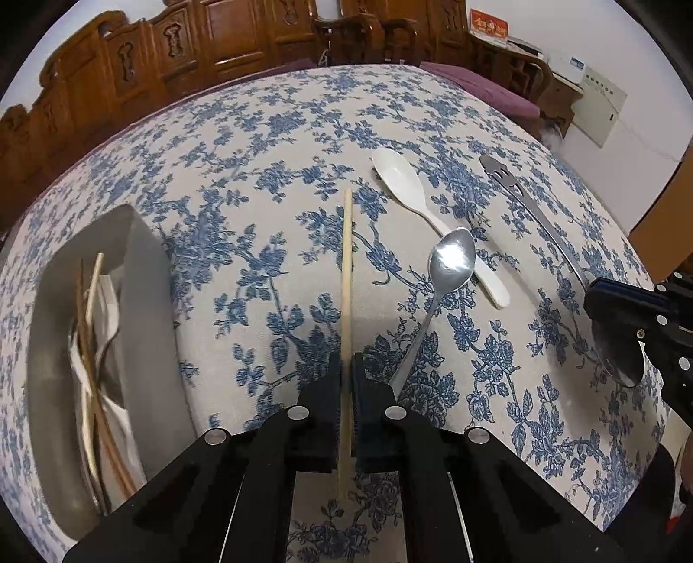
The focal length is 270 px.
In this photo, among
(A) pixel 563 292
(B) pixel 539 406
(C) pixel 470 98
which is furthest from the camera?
(C) pixel 470 98

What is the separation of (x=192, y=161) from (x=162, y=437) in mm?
276

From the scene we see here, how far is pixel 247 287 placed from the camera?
0.524 feet

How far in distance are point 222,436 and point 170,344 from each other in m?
0.094

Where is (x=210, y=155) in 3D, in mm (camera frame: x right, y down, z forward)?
(-151, -155, 239)

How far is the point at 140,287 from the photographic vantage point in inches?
4.52

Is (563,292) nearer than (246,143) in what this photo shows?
Yes

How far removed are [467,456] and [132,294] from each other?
0.516ft

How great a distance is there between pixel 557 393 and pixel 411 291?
0.123 m

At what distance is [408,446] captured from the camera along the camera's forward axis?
0.207ft

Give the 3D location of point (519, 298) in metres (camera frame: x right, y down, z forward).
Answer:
(0.120, 0.002, 0.157)

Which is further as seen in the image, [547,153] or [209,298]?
[547,153]

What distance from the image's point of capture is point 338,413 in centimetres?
8.3

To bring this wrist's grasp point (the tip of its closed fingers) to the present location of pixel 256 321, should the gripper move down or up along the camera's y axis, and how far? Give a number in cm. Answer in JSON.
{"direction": "up", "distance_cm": 1.9}

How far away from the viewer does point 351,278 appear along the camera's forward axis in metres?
0.162

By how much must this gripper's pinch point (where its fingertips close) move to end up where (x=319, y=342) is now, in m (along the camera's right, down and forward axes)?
(-0.014, -0.009, 0.013)

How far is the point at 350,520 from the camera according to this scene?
0.320 feet

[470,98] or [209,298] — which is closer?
[209,298]

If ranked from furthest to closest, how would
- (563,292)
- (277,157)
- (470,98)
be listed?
(470,98), (277,157), (563,292)

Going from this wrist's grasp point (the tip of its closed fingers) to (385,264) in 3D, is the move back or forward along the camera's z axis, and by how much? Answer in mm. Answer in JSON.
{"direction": "forward", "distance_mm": 37}

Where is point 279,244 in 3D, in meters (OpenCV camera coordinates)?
(-0.045, -0.035, 0.176)

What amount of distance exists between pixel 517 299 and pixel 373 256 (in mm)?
106

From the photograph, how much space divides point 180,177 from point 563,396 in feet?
1.266

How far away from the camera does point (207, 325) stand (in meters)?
0.147

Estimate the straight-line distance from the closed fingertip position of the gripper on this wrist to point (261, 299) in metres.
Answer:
0.065

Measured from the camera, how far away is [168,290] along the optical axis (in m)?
0.152

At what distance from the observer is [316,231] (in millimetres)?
181
